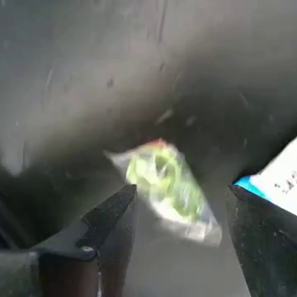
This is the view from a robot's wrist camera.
sensor-to-spot at x=260, y=99 distance ... 135 mm
sensor-to-spot at x=294, y=131 distance ... 138 mm
sensor-to-spot at x=98, y=197 distance ... 161 mm
sensor-to-spot at x=188, y=67 distance ... 135 mm
sensor-to-spot at x=194, y=145 distance ... 146 mm
sensor-to-spot at x=196, y=153 distance ... 147 mm
